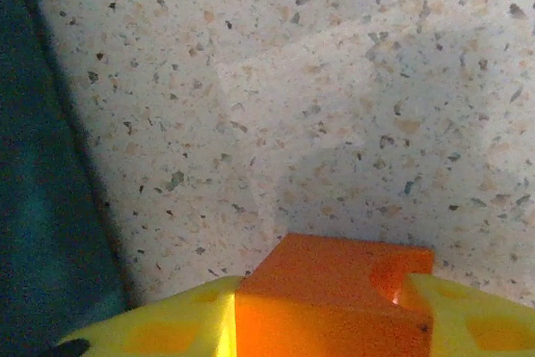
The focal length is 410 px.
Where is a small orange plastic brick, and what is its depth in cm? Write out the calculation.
Location: (322, 325)
Edges: (235, 312), (416, 312)
Size in the image = 416 - 235 = 181 px
True size ≈ 3.3 cm
Distance from the camera = focal length × true size / size in the image = 410 × 3.3 / 181 = 7.5 cm
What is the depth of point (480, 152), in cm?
9.5
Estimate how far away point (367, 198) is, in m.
0.103
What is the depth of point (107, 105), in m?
0.117
